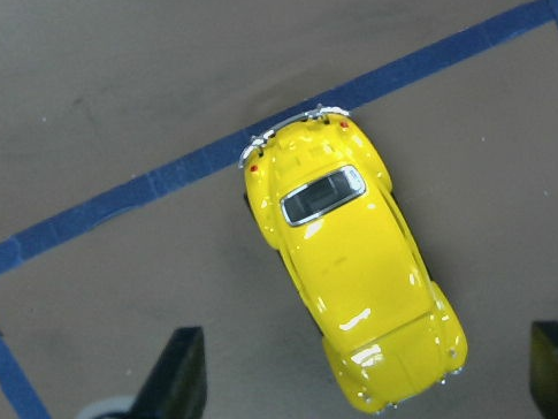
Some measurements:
How wide is the car, so I know how far to open the claw?

~40 mm

What size is the car along its longest edge?

~102 mm

